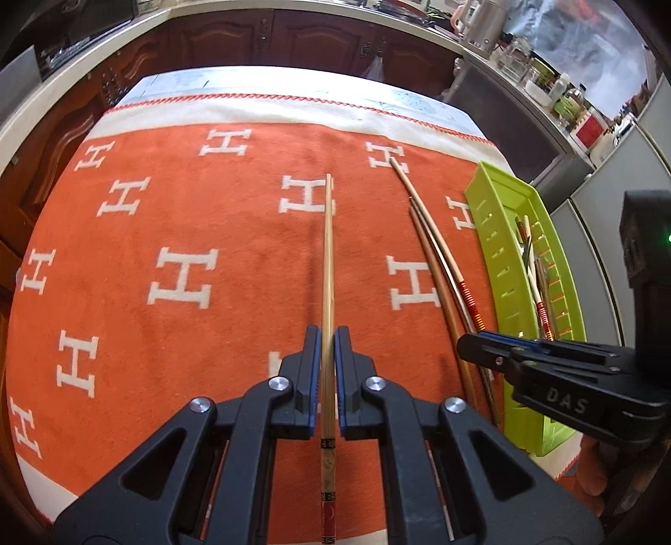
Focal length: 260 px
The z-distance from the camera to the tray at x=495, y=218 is 22 cm.
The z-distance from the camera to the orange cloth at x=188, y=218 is 18 cm.
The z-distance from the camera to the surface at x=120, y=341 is 13 cm.
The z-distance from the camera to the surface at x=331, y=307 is 13 cm.
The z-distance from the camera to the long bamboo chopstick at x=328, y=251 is 15 cm.
